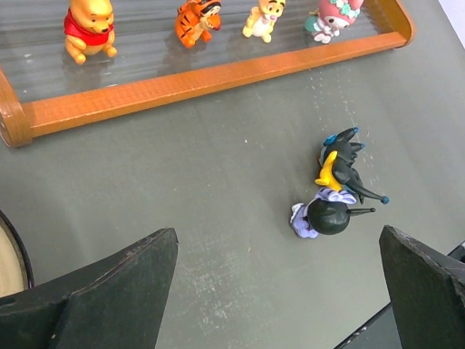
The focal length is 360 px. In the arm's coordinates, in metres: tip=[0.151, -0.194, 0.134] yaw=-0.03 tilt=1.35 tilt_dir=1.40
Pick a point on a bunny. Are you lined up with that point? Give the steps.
Bunny: at (341, 0)
Going straight down, the gripper lands at: (184, 283)
Error right in the image ~ 0.101 m
Error up in the image ~ 0.272 m
Image right, in the arm's axes = (cos(yaw), sin(yaw)) = (cos(-0.03), sin(-0.03)) = (1.000, -0.030)
Image up, in the arm's axes = (-sin(yaw), cos(yaw)) = (0.030, 1.000)
Move = error right * image right + error up * image up = 0.101 * (1.000, -0.030) + 0.272 * (0.030, 1.000) = (0.109, 0.269) m
New position = tip + move = (0.151, -0.194) + (0.109, 0.269) = (0.260, 0.075) m
Distance to move = sqrt(0.109**2 + 0.269**2) = 0.290 m
Lined up (within 0.02 m)? 0.290 >= 0.02, so no
